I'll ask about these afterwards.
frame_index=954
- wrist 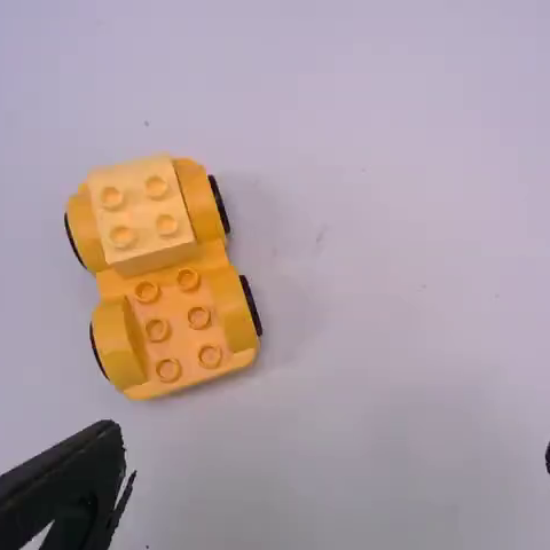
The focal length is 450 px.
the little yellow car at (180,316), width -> 5.1cm.
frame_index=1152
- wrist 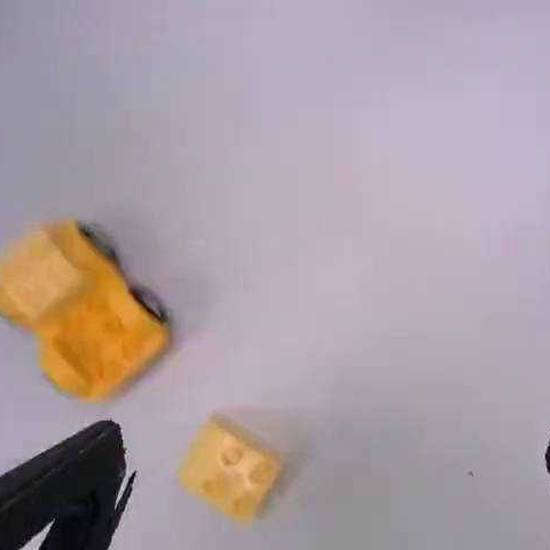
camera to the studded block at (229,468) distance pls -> 21.7cm.
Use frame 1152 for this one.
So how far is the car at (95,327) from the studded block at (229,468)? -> 9.9cm.
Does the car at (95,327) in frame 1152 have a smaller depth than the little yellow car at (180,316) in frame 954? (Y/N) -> N.
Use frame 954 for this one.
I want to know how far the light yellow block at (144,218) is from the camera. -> 16.6cm.
